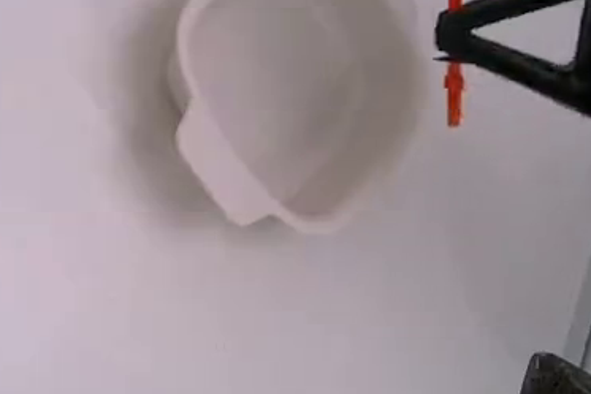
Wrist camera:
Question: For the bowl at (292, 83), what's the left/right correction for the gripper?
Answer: 0.045 metres to the right

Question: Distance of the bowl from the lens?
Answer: 0.383 metres

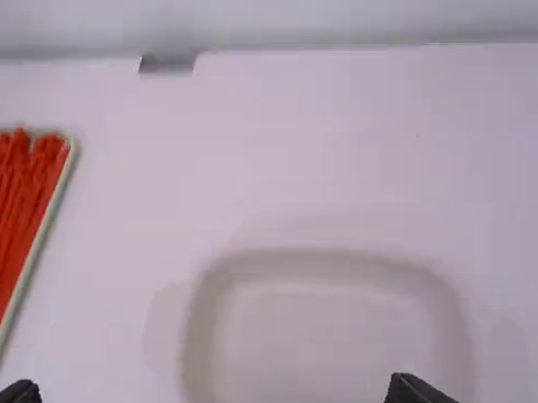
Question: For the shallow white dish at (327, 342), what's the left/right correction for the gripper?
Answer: 0.082 metres to the right

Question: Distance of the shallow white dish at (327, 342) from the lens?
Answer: 0.311 metres

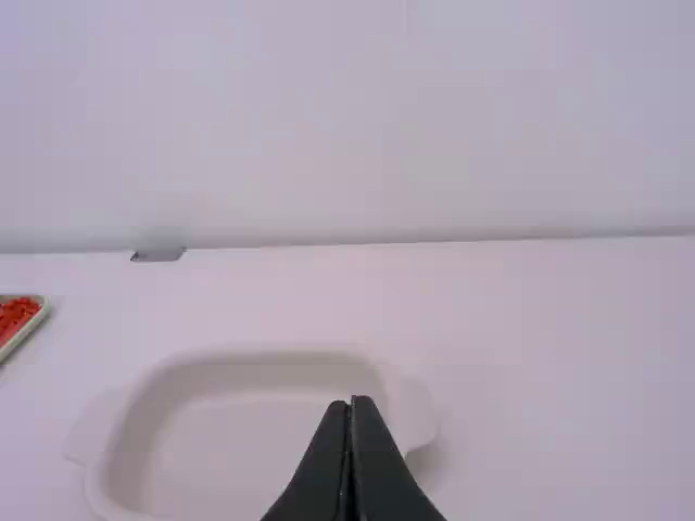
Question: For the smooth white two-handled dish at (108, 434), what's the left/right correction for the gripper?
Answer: 0.156 metres to the left

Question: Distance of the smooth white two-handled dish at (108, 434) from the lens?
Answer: 0.271 metres

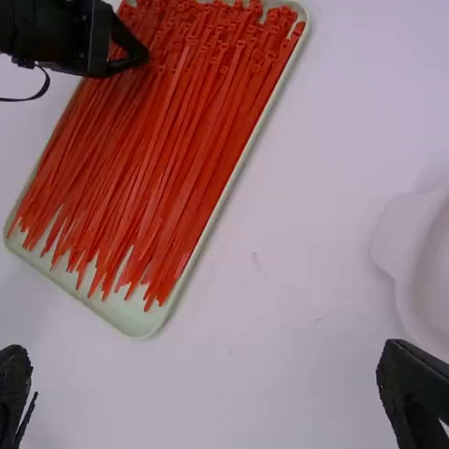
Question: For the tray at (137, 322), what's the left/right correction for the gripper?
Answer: 0.066 metres to the left

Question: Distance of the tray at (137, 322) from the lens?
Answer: 0.359 metres

